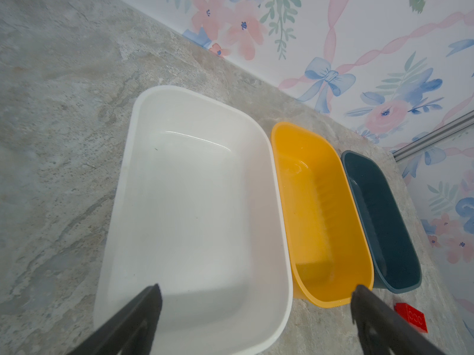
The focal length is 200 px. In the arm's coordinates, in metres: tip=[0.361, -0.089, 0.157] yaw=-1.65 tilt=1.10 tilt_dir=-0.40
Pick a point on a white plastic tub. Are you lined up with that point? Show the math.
White plastic tub: pixel (198, 237)
Going straight down, the gripper lands at: (178, 304)
Error right in the image ≈ 0.011 m
Error up in the image ≈ 0.064 m
Image right, in the arm's axes = (cos(yaw), sin(yaw)) = (cos(-1.65), sin(-1.65)) = (-0.079, -0.997)
Image up, in the arm's axes = (-sin(yaw), cos(yaw)) = (0.997, -0.079)
Move = error right × image right + error up × image up = 0.011 × (-0.079, -0.997) + 0.064 × (0.997, -0.079) = (0.063, -0.016) m
Goal = tip + move = (0.361, -0.089) + (0.063, -0.016) = (0.424, -0.105) m
Length of the move = √(0.063² + (-0.016)²) = 0.065 m
Lined up (within 0.02 m)? 0.065 ≥ 0.02, so no
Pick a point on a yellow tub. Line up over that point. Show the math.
Yellow tub: pixel (328, 249)
Going straight down, the gripper lands at: (178, 304)
Error right in the image ≈ 0.239 m
Error up in the image ≈ 0.077 m
Image right, in the arm's axes = (cos(yaw), sin(yaw)) = (cos(-1.65), sin(-1.65)) = (-0.079, -0.997)
Image up, in the arm's axes = (-sin(yaw), cos(yaw)) = (0.997, -0.079)
Move = error right × image right + error up × image up = 0.239 × (-0.079, -0.997) + 0.077 × (0.997, -0.079) = (0.058, -0.244) m
Goal = tip + move = (0.361, -0.089) + (0.058, -0.244) = (0.419, -0.333) m
Length of the move = √(0.058² + (-0.244)²) = 0.251 m
Lined up before moving (within 0.02 m)? 0.251 ≥ 0.02, so no
